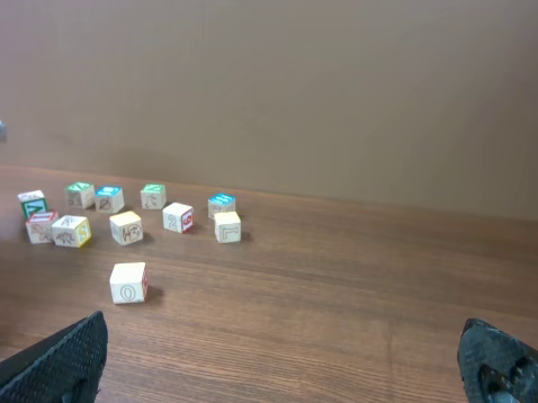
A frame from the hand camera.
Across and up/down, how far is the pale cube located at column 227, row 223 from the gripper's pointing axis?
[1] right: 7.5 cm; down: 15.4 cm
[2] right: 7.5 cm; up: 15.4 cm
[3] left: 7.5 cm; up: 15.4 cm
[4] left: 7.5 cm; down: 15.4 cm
4
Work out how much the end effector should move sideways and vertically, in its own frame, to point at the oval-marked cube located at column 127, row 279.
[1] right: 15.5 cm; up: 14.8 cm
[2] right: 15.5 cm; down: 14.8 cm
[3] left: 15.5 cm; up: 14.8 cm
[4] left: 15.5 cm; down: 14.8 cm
4
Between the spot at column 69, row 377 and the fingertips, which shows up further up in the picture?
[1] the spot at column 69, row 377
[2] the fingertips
2
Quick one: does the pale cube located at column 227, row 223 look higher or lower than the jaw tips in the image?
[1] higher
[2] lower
1
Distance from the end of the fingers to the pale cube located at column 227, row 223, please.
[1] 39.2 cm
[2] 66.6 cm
1
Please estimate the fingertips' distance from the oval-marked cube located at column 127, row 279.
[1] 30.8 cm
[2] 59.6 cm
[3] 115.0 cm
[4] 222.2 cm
1
